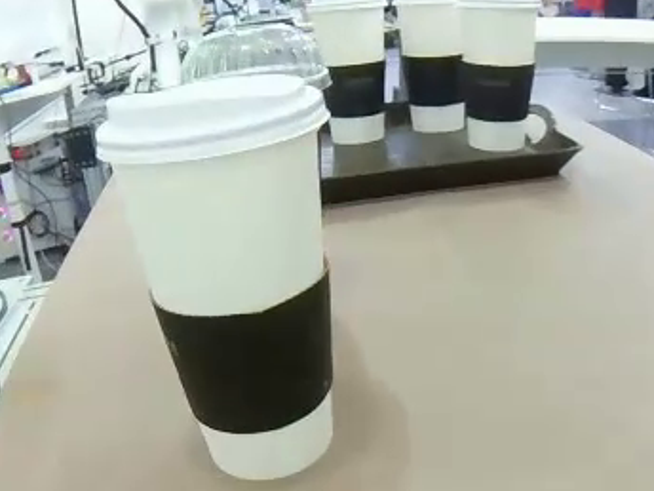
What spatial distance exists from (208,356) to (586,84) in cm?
583.2

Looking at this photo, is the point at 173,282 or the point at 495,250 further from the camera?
the point at 495,250

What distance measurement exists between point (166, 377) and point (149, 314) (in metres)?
0.088

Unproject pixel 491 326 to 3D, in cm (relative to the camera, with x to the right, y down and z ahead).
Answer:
(9.8, 4.7, 40.1)

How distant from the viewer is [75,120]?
2.475 meters

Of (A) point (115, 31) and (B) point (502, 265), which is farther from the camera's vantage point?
(A) point (115, 31)

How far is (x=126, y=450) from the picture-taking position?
0.330 metres

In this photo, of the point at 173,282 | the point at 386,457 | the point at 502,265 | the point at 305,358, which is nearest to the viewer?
the point at 173,282

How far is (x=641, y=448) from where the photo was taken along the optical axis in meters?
0.283

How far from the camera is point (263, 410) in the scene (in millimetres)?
279

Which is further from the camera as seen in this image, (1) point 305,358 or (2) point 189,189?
(1) point 305,358

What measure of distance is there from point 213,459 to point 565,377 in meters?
0.185

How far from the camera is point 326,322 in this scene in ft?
0.962

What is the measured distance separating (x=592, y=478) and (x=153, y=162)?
219 mm

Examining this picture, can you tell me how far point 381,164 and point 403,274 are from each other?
0.249 meters

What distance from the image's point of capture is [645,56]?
1.980m

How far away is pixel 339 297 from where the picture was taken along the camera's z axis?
17.93 inches

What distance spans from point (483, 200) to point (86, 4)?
232.9 centimetres

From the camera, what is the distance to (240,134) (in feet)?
0.747

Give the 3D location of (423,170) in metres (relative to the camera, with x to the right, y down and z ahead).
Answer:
(0.085, -0.068, 0.614)

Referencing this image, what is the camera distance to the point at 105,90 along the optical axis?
2.552m

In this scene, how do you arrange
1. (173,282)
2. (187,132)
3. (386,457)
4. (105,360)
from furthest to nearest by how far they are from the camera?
(105,360) → (386,457) → (173,282) → (187,132)

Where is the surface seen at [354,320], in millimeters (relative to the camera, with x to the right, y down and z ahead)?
(17, 46, 427)
